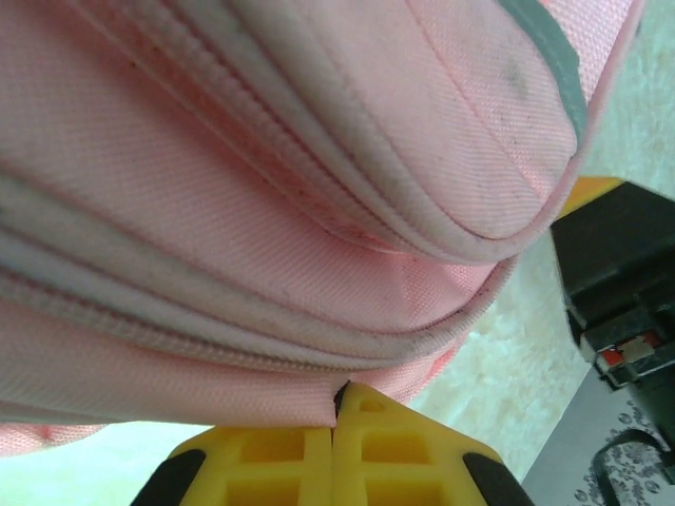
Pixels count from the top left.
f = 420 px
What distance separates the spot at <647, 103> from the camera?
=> Approx. 0.407 m.
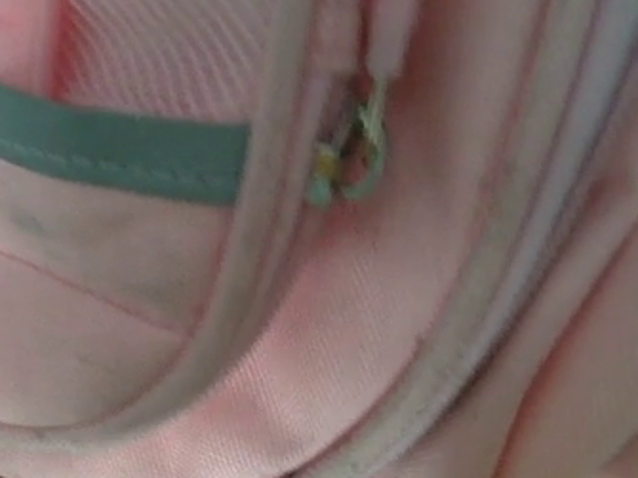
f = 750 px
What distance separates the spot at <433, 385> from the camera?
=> Approx. 0.091 m.
